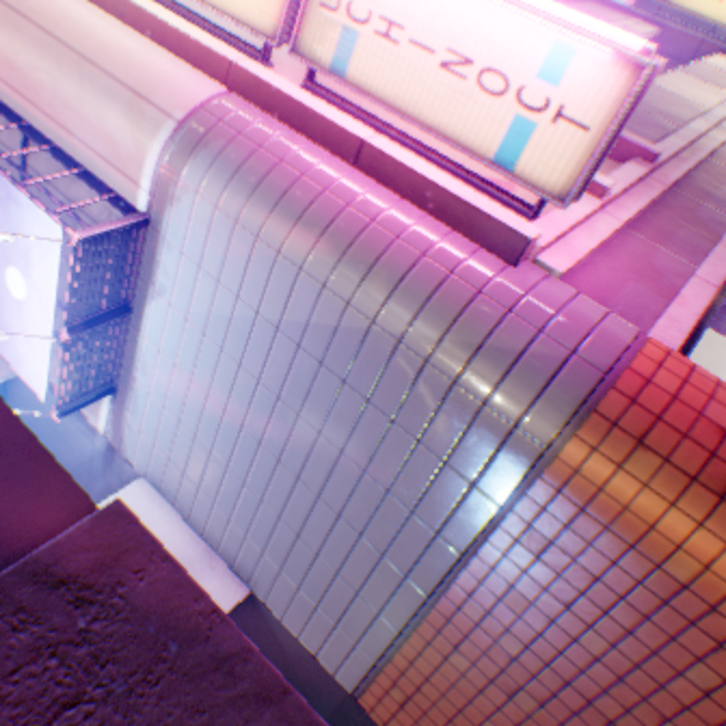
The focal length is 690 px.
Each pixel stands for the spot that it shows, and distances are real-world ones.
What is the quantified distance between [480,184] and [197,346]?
338 cm

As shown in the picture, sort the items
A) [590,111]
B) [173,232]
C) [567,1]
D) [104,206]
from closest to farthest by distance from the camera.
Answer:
[590,111]
[173,232]
[104,206]
[567,1]

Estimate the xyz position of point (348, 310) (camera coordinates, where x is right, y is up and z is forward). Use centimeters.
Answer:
(-16, 48, 607)

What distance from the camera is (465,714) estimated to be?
23.8 feet

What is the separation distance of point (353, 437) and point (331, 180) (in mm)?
2404

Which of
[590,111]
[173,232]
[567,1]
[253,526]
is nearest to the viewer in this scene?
[590,111]

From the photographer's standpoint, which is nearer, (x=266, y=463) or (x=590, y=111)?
(x=590, y=111)

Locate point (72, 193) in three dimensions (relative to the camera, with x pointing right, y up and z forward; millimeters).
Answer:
(-3476, 2029, 7665)

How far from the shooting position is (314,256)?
6.13 metres

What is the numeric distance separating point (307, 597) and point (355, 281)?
3.92 m

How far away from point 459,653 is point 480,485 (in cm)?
195

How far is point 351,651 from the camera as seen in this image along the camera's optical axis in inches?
313

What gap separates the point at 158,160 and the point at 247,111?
1.04 m

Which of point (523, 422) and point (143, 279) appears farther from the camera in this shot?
point (143, 279)

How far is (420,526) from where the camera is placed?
6609 mm

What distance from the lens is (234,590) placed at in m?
8.54

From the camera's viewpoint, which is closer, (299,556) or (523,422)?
(523,422)

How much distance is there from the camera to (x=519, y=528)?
6.00m

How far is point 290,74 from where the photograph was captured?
7.90 metres

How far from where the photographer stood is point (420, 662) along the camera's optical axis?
7.35 meters

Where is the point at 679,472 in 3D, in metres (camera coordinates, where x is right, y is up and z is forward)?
(2.12, -0.72, 5.31)

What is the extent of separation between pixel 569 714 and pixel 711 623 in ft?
5.66

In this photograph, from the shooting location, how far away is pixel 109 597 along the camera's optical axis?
6.29ft
